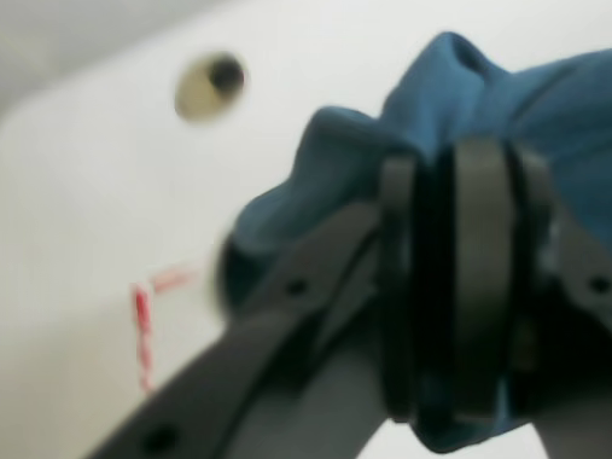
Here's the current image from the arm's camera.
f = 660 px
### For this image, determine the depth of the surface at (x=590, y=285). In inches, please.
3.2 in.

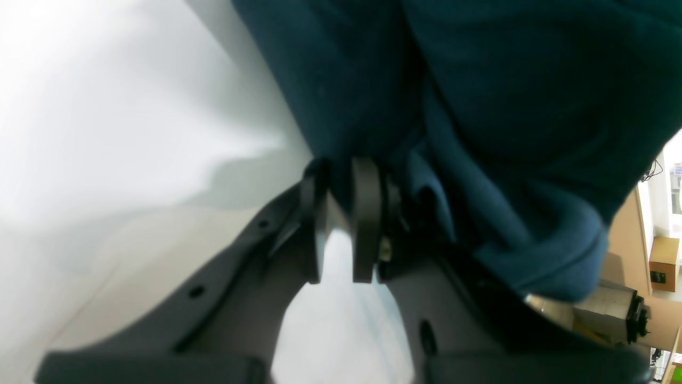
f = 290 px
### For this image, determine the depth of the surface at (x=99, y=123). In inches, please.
2.8 in.

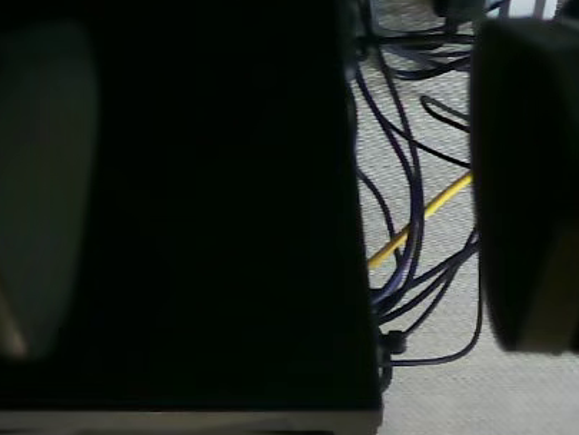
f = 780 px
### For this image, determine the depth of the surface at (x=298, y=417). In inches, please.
10.6 in.

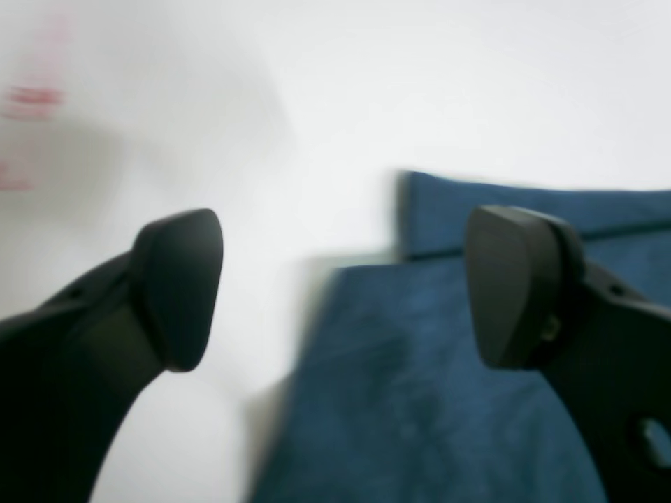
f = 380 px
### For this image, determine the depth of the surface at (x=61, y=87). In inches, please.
7.3 in.

